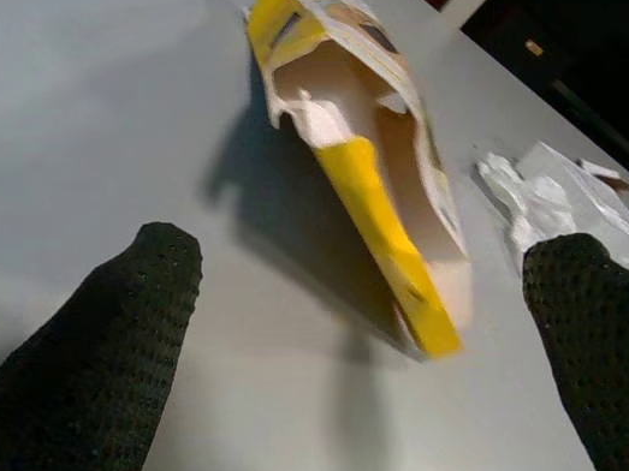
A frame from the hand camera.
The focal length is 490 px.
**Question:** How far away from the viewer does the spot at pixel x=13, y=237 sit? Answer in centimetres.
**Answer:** That's 11.4 centimetres.

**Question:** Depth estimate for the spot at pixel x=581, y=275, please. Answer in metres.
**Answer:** 0.082 metres from the camera.

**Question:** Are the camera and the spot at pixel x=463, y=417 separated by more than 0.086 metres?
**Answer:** Yep.

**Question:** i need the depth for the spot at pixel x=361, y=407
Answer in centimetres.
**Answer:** Depth: 14.6 centimetres.

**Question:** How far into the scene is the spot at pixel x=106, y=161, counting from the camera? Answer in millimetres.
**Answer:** About 141 millimetres from the camera.

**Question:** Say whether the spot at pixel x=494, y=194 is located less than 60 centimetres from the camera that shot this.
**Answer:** Yep.

